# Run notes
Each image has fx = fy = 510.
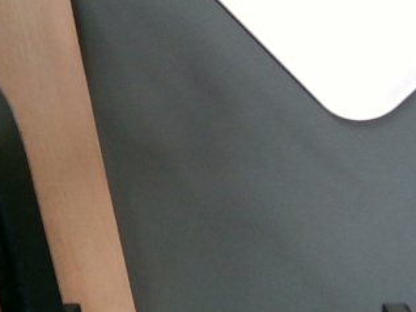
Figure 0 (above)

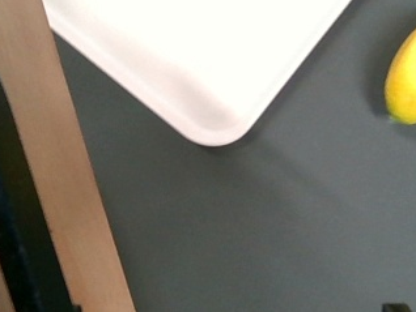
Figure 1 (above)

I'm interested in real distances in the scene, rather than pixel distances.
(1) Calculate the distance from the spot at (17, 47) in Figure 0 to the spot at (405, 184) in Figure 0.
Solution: about 10.8 inches
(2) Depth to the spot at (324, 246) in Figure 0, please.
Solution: about 15.2 inches
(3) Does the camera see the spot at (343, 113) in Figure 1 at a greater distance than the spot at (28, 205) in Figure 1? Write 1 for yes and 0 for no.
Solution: 1
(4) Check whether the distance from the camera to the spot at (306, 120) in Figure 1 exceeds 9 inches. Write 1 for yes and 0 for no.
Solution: 1
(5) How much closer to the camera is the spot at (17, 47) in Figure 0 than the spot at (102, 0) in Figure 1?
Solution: 7.0 inches
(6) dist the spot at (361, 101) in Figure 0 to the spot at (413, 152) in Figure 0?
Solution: about 2.1 inches
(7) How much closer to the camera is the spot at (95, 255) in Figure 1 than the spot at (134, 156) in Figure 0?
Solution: 7.9 inches
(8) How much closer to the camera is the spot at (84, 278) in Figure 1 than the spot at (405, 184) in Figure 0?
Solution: 6.4 inches
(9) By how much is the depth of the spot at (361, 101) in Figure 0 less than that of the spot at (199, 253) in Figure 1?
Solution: 2.4 inches
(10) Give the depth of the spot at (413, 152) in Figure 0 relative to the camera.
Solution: about 13.7 inches
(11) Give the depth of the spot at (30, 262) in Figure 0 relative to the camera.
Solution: about 4.4 inches
